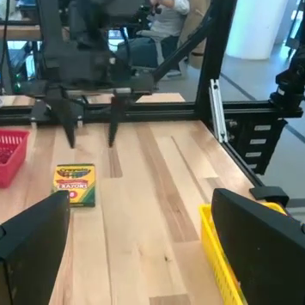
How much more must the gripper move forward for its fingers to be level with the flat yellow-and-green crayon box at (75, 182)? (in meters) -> 0.335 meters.
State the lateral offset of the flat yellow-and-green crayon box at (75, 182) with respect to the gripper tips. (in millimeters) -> 88 millimeters left.
